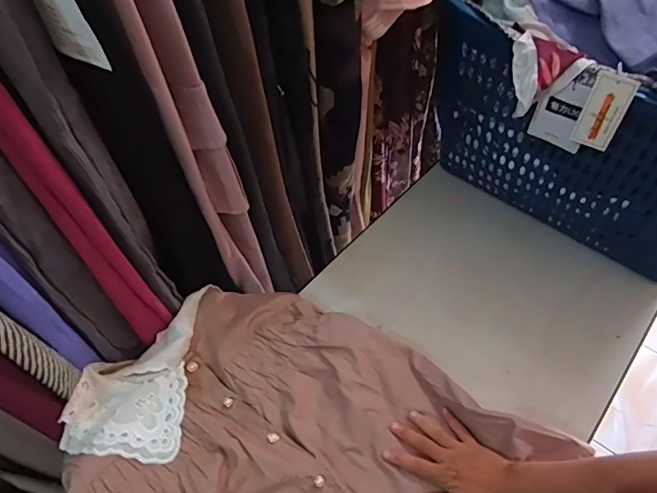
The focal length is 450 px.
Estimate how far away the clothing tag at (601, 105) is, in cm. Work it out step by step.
Edges: (621, 72), (589, 147)
Physical size: about 9.4 cm
Apparent size = sqrt((621 - 589)^2 + (147 - 72)^2) = 82 px
Distance from the camera = focal length * physical size / apparent size = 450 * 9.4 / 82 = 51.6 cm
